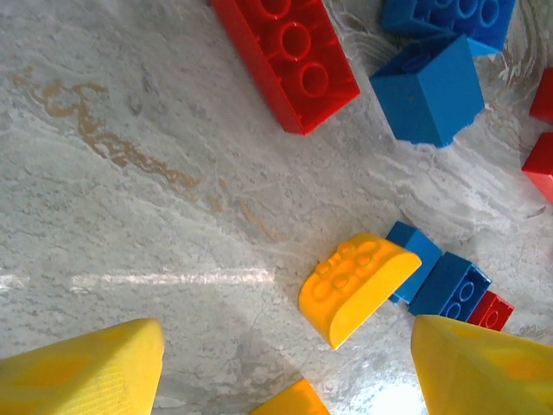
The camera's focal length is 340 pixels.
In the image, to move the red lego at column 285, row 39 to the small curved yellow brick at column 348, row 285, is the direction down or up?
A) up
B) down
B) down
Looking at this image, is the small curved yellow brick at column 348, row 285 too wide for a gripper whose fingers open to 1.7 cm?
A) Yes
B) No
A) Yes
